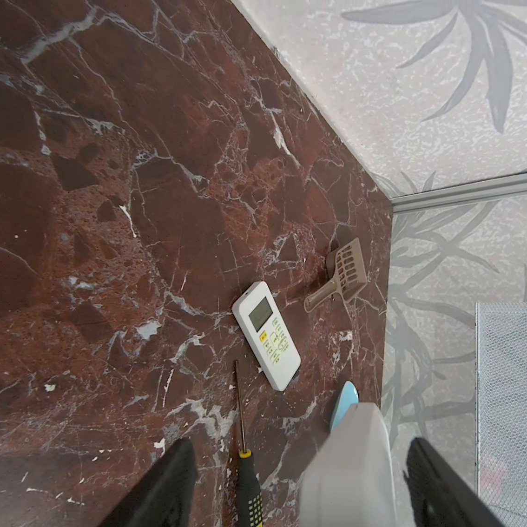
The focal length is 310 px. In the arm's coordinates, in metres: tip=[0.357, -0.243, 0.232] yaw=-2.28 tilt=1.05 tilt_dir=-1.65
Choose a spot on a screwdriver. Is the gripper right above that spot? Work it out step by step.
Screwdriver: pixel (248, 493)
Going straight down, the gripper lands at: (41, 370)
Gap right in the picture ≈ 0.189 m
Gap up in the picture ≈ -0.157 m
Picture right, in the arm's axes = (cos(yaw), sin(yaw)) = (cos(-2.28), sin(-2.28)) = (-0.651, -0.759)
Picture up, in the arm's axes = (-sin(yaw), cos(yaw)) = (0.759, -0.651)
Move = gap right · picture right + gap up · picture up = 0.189 · (-0.651, -0.759) + (-0.157) · (0.759, -0.651) = (-0.242, -0.041) m
New position = tip + move = (0.357, -0.243) + (-0.242, -0.041) = (0.115, -0.284) m
Length of the move = √((-0.242)² + (-0.041)²) = 0.245 m
Lined up (within 0.02 m)? 0.245 ≥ 0.02, so no
